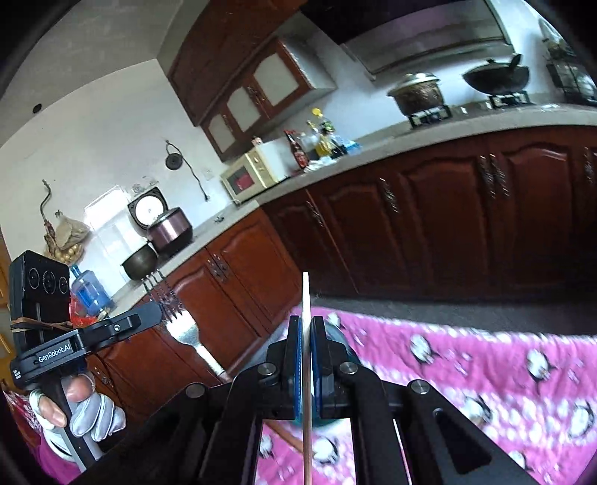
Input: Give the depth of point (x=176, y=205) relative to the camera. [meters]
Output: 1.48 meters
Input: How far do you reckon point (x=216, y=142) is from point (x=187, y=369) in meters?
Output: 1.67 meters
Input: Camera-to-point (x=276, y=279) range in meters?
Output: 1.41 meters
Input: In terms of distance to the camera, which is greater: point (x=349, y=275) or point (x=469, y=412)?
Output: Point (x=349, y=275)
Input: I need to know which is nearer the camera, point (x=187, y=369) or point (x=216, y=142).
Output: Point (x=187, y=369)
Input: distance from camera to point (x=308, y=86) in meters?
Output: 0.94 meters
